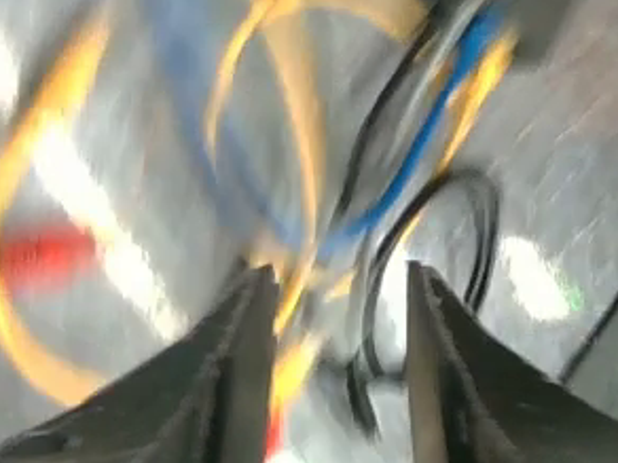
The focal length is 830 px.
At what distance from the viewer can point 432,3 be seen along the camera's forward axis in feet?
1.272

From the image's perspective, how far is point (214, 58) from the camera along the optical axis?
12.51 inches

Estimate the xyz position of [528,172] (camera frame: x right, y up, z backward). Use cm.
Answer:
(12.6, 3.4, -47.0)

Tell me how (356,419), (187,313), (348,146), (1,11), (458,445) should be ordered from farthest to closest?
(356,419)
(348,146)
(187,313)
(1,11)
(458,445)

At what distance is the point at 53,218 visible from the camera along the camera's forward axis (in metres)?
0.289

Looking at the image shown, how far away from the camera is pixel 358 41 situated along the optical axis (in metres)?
0.364

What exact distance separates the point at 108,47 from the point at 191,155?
53 mm

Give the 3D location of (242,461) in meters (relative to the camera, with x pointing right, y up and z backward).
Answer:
(-0.008, -0.027, -0.099)

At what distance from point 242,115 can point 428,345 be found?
234 millimetres

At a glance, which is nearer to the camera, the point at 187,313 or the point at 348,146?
the point at 187,313

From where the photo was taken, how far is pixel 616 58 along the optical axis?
1.677ft

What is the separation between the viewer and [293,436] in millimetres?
387

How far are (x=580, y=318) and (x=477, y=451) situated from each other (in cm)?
50.1

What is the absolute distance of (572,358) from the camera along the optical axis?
0.545m

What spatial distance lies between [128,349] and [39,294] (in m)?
0.044

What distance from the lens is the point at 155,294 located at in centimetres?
32.2

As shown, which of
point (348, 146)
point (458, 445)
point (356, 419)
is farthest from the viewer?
point (356, 419)

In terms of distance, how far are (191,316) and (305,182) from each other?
75 mm

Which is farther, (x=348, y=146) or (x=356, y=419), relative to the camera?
(x=356, y=419)

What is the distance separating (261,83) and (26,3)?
99 millimetres

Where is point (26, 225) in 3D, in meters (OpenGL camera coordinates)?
(-0.095, 0.002, -0.283)

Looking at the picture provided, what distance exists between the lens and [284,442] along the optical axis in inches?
15.15

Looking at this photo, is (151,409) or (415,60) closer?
(151,409)
